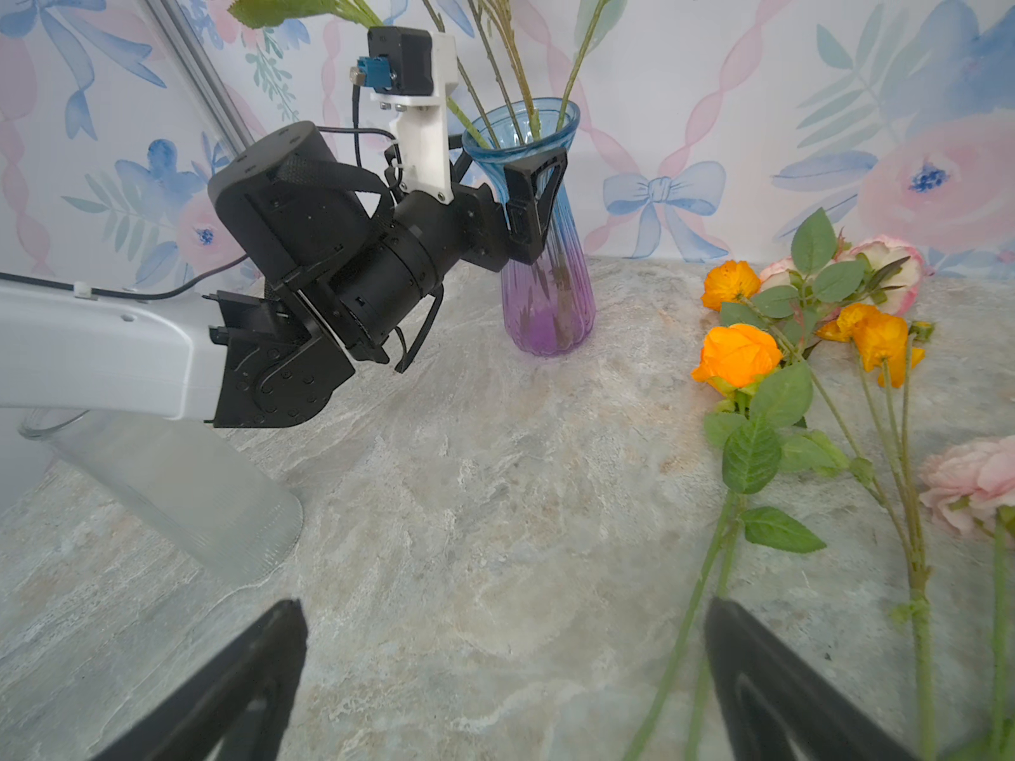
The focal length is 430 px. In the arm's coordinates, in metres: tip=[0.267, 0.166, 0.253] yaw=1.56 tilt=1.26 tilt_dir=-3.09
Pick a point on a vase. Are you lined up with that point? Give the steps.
Vase: at (544, 289)
Going straight down, the gripper lands at: (581, 759)
Gap right in the image ≈ 0.013 m (measured parallel to the ground, though from here the point appears left of the landing spot)
Gap up in the image ≈ 0.341 m
Image right, in the arm's axes = (cos(yaw), sin(yaw)) = (cos(1.56), sin(1.56)) = (0.011, 1.000)
Image up, in the arm's axes = (-sin(yaw), cos(yaw)) = (-1.000, 0.011)
Move = gap right * image right + gap up * image up = 0.013 * (0.011, 1.000) + 0.341 * (-1.000, 0.011) = (-0.341, 0.017) m
New position = tip + move = (0.267, 0.166) + (-0.341, 0.017) = (-0.074, 0.183) m
Length of the move = sqrt((-0.341)^2 + 0.017^2) = 0.341 m
Lined up (within 0.02 m)? 0.341 >= 0.02, so no
